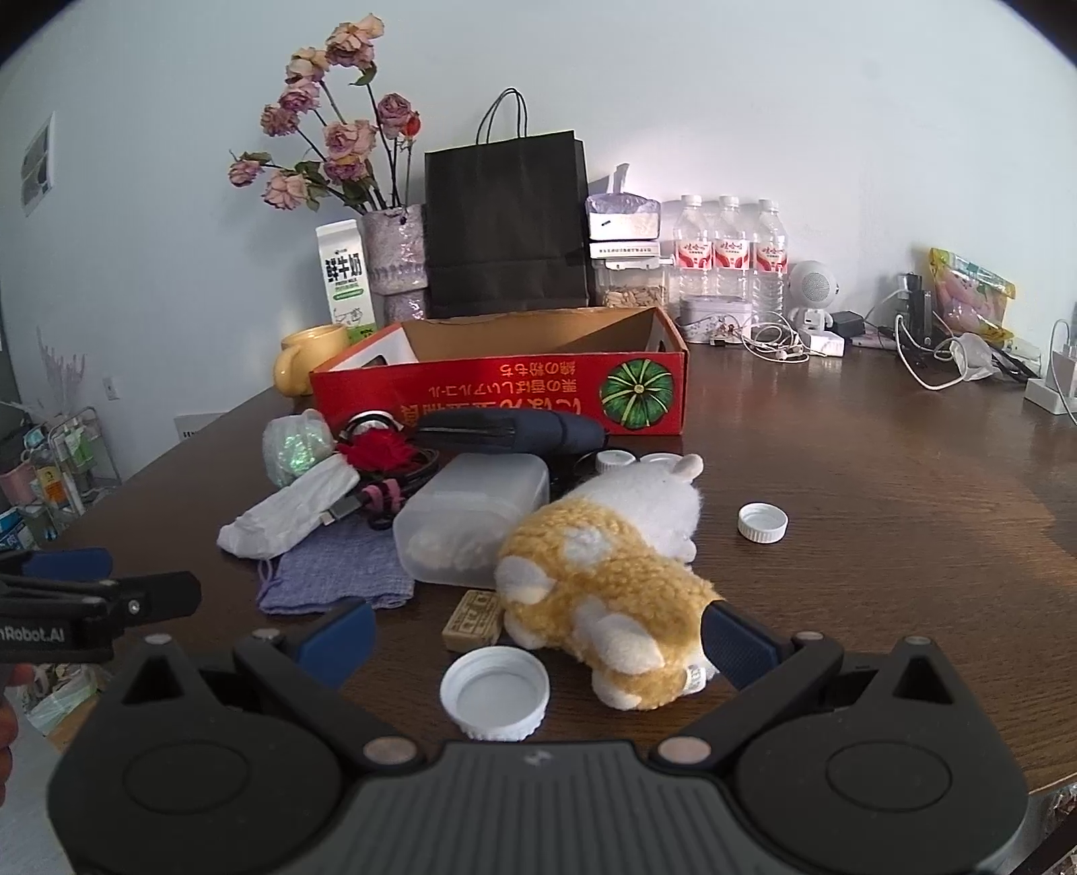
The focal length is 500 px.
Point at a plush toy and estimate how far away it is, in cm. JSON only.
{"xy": [606, 573], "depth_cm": 18.2}
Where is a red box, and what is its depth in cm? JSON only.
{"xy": [512, 384], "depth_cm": 39.6}
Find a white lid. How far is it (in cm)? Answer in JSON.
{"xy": [495, 694], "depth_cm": 18.5}
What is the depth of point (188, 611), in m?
0.163
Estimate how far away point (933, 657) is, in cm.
6.6
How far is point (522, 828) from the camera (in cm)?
4.3
